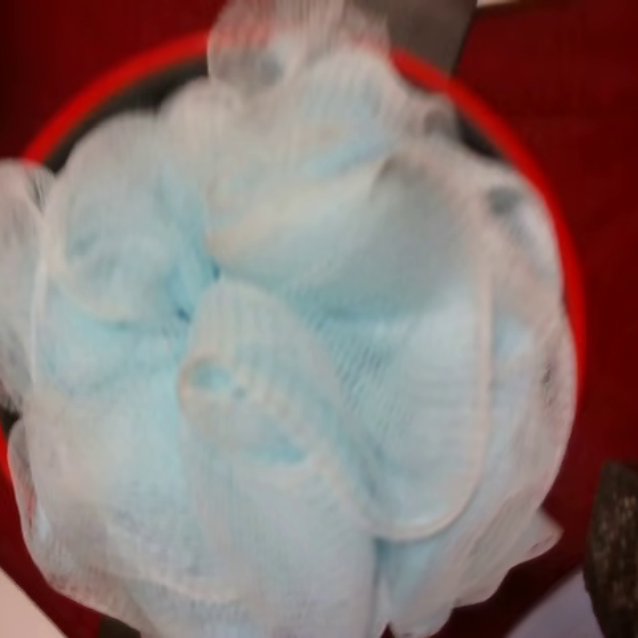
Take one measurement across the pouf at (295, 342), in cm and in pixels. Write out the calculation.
Real size ~ 13.3 cm
Edge pixels: (21, 525), (532, 186)
Size in the image = sqrt((532 - 21)**2 + (525 - 186)**2) = 613 px
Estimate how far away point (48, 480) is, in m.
0.164
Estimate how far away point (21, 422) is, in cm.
17.6
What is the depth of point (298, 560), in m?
0.149
